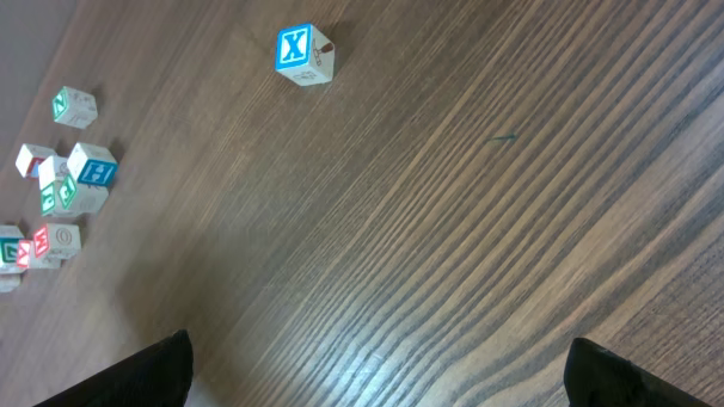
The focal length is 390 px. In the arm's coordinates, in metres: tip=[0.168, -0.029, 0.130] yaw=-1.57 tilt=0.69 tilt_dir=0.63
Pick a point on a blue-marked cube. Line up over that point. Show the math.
Blue-marked cube: at (304, 45)
Going straight down, the gripper lands at: (487, 301)
Gap right in the image ≈ -0.112 m
Gap up in the image ≈ 0.166 m
Image right, in the arm's axes = (cos(yaw), sin(yaw)) = (cos(-1.57), sin(-1.57)) = (0.001, -1.000)
Image up, in the arm's axes = (-sin(yaw), cos(yaw)) = (1.000, 0.001)
Move = gap right × image right + gap up × image up = -0.112 × (0.001, -1.000) + 0.166 × (1.000, 0.001) = (0.166, 0.112) m
Target = tip + move = (0.168, -0.029) + (0.166, 0.112) = (0.334, 0.083) m
Distance to move = √(0.166² + 0.112²) = 0.200 m
Lined up to begin with (within 0.02 m)? 0.200 ≥ 0.02, so no
